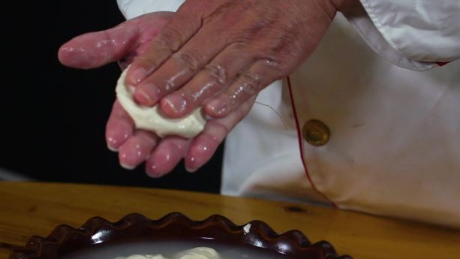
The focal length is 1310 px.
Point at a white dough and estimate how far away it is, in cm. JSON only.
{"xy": [155, 116], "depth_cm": 102.2}
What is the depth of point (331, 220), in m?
1.228
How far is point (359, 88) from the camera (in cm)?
125.7
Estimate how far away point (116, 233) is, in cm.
106.4
